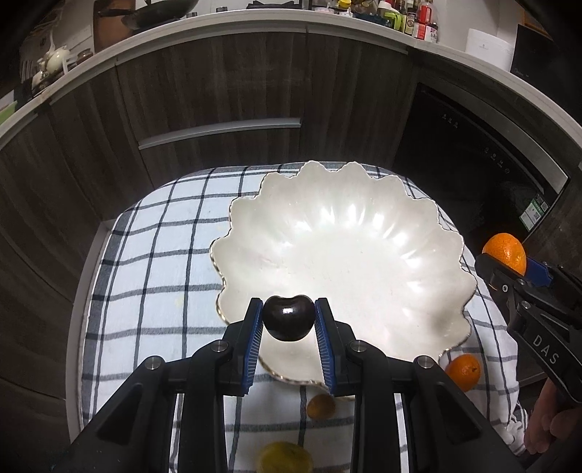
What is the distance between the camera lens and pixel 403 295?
0.785ft

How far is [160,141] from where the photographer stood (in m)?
0.616

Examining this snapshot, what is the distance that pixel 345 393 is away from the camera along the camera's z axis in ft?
0.198

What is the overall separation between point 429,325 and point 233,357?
0.721 ft

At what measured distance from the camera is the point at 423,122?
56.6 centimetres

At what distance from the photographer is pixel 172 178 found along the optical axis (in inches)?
29.64

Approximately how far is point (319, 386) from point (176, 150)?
80.5 cm

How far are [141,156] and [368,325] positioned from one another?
2.833 ft

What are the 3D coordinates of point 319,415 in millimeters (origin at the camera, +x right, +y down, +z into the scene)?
(28, 148, 155)

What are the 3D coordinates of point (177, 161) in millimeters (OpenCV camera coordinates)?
(-408, -319, 701)

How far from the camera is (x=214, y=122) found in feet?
2.038

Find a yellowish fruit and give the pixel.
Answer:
(286, 456)

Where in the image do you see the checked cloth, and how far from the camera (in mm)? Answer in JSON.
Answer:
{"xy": [145, 254], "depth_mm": 263}

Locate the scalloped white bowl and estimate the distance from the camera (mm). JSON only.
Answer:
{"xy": [346, 233], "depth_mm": 296}

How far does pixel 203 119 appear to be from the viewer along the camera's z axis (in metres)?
0.604

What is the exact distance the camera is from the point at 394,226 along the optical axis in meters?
0.282

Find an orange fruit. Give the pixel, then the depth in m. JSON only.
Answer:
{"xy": [320, 405], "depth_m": 0.159}

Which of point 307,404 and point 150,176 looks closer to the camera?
point 307,404

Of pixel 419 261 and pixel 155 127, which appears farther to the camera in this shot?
pixel 155 127

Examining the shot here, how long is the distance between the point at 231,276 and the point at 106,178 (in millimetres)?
879

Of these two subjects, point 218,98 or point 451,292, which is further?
point 218,98
